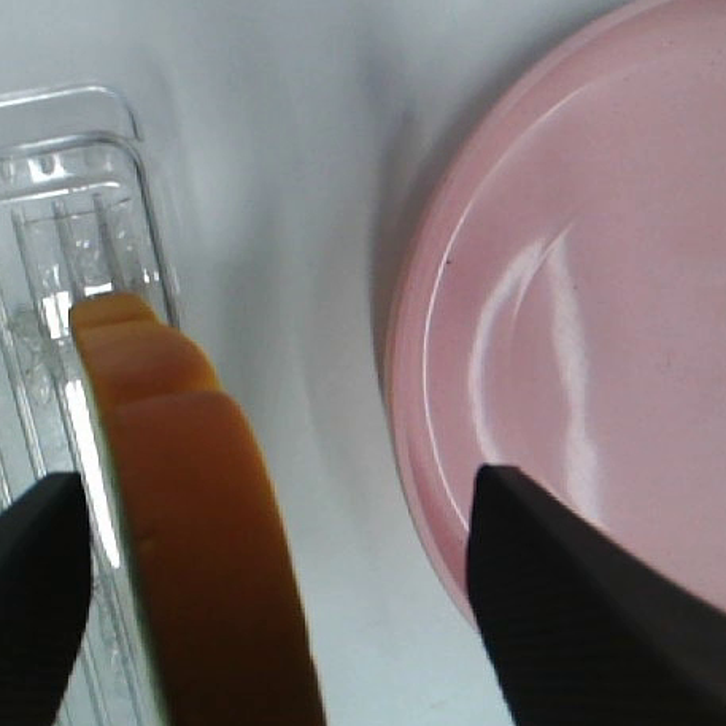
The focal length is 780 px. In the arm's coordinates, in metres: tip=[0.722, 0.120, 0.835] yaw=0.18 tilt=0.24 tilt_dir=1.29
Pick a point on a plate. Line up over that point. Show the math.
Plate: pixel (588, 337)
Where the gripper would land: (275, 524)
Offset right in the picture ≈ 0.105 m
Offset up in the picture ≈ 0.010 m
Picture right, in the arm's axes = (cos(yaw), sin(yaw)) = (cos(0.18), sin(0.18)) = (0.984, 0.179)
Picture up, in the arm's axes = (-sin(yaw), cos(yaw)) = (-0.179, 0.984)
Move = offset right * picture right + offset up * picture up = 0.105 * (0.984, 0.179) + 0.010 * (-0.179, 0.984) = (0.102, 0.029) m
New position = tip + move = (0.722, 0.120) + (0.102, 0.029) = (0.824, 0.149) m
Distance to move = sqrt(0.102^2 + 0.029^2) = 0.106 m
Lined up already (within 0.02 m)? 0.106 >= 0.02, so no
